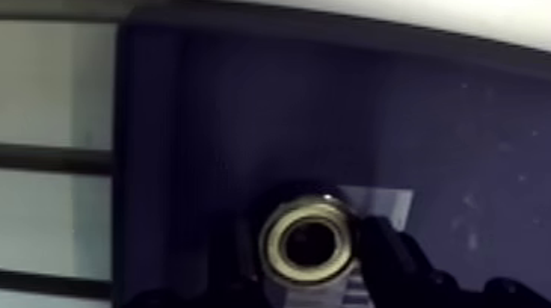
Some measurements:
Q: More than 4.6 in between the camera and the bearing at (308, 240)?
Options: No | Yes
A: Yes
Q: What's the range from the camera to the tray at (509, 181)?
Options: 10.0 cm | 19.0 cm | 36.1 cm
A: 19.0 cm
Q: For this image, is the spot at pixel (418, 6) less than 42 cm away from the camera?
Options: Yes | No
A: Yes
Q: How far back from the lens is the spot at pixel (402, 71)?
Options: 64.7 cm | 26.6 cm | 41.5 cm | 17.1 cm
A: 17.1 cm
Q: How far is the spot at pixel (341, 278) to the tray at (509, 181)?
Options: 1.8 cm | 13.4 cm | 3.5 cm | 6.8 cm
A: 6.8 cm
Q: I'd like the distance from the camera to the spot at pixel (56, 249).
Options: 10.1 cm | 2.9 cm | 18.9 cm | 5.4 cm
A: 18.9 cm
